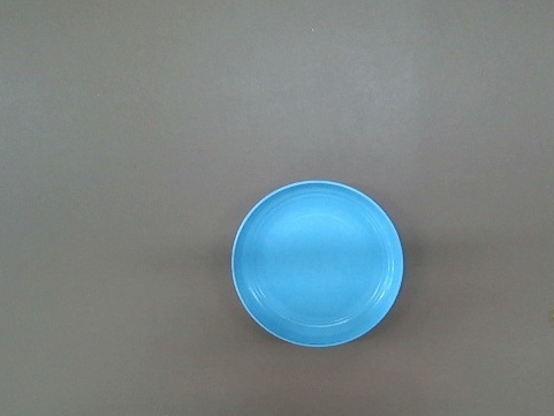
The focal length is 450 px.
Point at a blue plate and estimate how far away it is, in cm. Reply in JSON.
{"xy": [316, 263], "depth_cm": 53.1}
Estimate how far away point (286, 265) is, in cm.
53.1
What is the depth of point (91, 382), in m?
0.58
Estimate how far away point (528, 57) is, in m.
0.48
